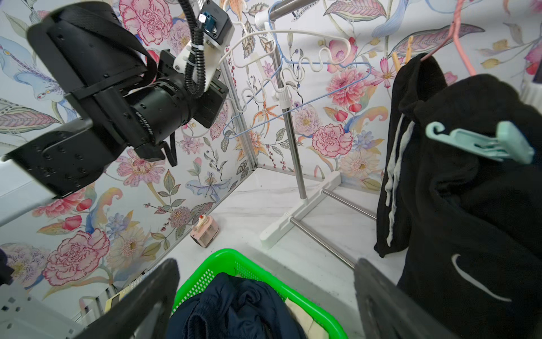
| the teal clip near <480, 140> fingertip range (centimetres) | 19.0 |
